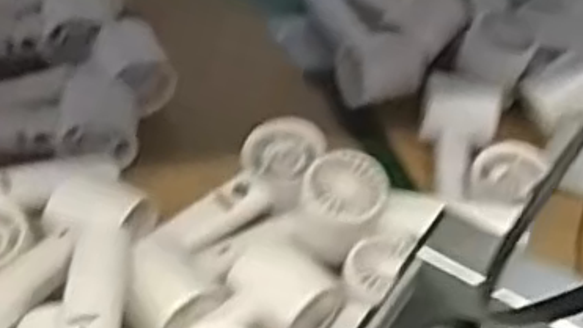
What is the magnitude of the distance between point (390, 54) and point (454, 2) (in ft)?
0.250

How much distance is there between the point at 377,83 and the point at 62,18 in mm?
262

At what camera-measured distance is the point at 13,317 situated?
0.541 meters

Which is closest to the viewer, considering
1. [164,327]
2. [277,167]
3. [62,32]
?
[164,327]

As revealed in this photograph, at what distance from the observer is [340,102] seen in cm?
78.8

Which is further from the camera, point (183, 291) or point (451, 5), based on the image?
point (451, 5)

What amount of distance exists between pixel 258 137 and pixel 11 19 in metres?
0.244

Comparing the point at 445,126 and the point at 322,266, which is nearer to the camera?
the point at 322,266

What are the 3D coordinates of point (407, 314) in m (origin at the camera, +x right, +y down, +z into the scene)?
(0.065, 0.084, 0.505)

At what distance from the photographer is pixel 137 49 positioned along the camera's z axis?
28.88 inches

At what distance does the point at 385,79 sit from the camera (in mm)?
759

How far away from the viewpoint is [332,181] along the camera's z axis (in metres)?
0.598

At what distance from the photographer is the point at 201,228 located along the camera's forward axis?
62.2 cm

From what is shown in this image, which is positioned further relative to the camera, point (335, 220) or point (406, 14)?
point (406, 14)

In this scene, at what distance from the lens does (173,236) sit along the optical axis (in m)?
0.611

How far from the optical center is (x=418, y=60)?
29.94 inches

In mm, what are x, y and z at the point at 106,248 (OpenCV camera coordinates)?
(-114, 53, 573)

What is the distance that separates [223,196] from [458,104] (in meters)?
0.204

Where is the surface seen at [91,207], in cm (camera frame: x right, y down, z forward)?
(-12.9, 2.9, 60.2)

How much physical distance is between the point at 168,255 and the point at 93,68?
7.71 inches

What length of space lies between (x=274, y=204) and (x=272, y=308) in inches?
3.99

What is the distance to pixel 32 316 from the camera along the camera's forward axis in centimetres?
54.7

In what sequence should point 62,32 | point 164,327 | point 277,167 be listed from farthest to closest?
point 62,32
point 277,167
point 164,327
